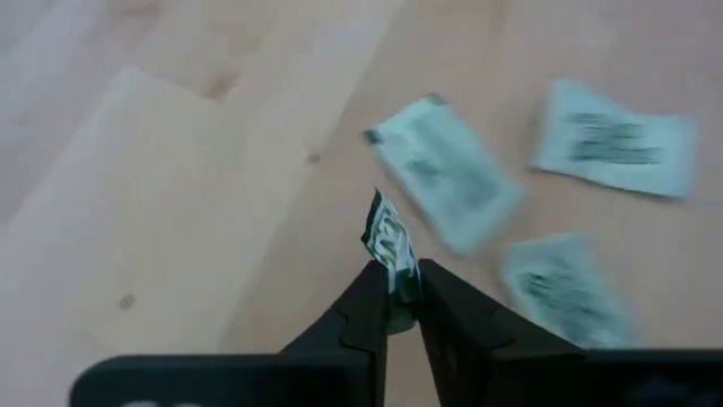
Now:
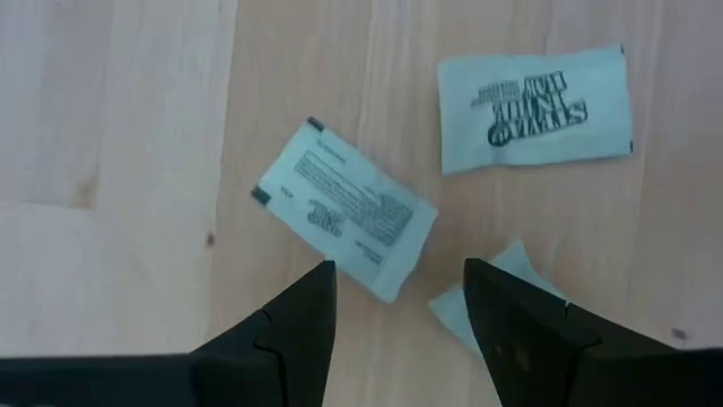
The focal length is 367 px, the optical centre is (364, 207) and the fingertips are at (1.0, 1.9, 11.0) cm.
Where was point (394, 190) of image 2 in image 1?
[489, 167]
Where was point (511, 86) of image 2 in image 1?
[604, 118]
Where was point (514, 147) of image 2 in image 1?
[595, 164]
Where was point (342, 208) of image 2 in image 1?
[443, 166]
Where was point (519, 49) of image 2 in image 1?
[611, 99]
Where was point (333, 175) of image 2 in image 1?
[442, 139]
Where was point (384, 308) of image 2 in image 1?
[453, 259]
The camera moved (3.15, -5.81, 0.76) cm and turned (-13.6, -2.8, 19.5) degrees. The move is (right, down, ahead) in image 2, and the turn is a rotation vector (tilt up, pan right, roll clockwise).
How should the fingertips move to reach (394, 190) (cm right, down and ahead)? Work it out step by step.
Same point in image 1: (489, 167)
Lens distortion: small
With the camera's turn undone = (489, 167) rotated by (13.6, 2.8, -19.5) degrees = (481, 27)
Shift in y = 27 − 190 = -163 px
Pixels from centre = 27 − 207 = -180 px
Depth = (focal length × move down − pixels from centre × move ahead) / shift = (367 × (-5.81) − (-180) × 0.76) / (-163) = (-2132.27 − (-136.8)) / (-163) = -1995.47 / (-163) = 12.2 cm
Right of the camera = (x − centre x) × depth / focal length = (394 − 364) × 12.2 / 367 = 1.0 cm
Down from the camera = (y − centre y) × depth / focal length = (190 − 207) × 12.2 / 367 = -0.6 cm
Offset = (right, down, depth) − fingertips = (1.0, -0.6, 12.2) − (1.0, 1.9, 11.0) = (0.0, -2.5, 1.2) cm
Is that point where the fingertips would close? no
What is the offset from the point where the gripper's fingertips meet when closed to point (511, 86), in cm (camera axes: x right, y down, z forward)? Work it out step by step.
Same point in image 1: (604, 118)
Lens distortion: small
With the camera's turn undone = (604, 118) rotated by (13.6, 2.8, -19.5) degrees = (595, -80)
Shift in y = -80 − 86 = -166 px
Pixels from centre = -80 − 207 = -287 px
Depth = (focal length × move down − pixels from centre × move ahead) / shift = (367 × (-5.81) − (-287) × 0.76) / (-166) = (-2132.27 − (-218.12)) / (-166) = -1914.15 / (-166) = 11.5 cm
Right of the camera = (x − centre x) × depth / focal length = (511 − 364) × 11.5 / 367 = 4.6 cm
Down from the camera = (y − centre y) × depth / focal length = (86 − 207) × 11.5 / 367 = -3.8 cm
Offset = (right, down, depth) − fingertips = (4.6, -3.8, 11.5) − (1.0, 1.9, 11.0) = (3.6, -5.7, 0.5) cm
Is that point where the fingertips would close? no
